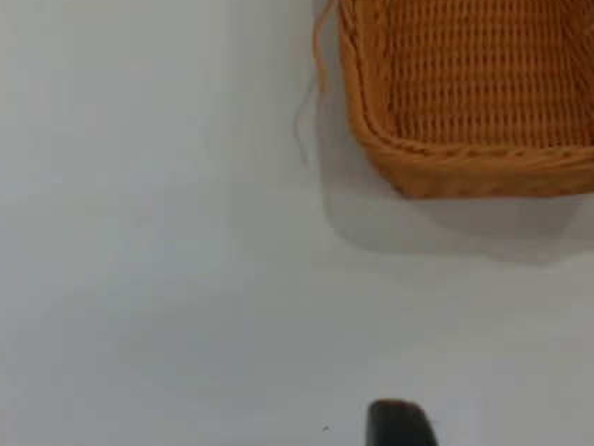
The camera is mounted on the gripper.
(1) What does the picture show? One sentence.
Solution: A brown woven basket sits on a white surface at the top right, with a blurry dark object at the bottom edge.
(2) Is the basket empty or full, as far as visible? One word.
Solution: Empty
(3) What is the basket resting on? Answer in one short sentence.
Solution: The basket is resting on a plain white surface.
(4) What is the distance between the camera and the spot at pixel (272,139)?
Solution: approx. 58.4 centimetres
(5) How far would I have to move to get from the spot at pixel (272,139) to the spot at pixel (359,99) in a straight line?
Solution: approx. 11.5 centimetres
(6) How far from the camera would you say the table at (72,255) is?
Solution: approx. 53.8 centimetres
(7) distance the table at (72,255) and the brown basket at (512,55)
Solution: approx. 32.6 centimetres
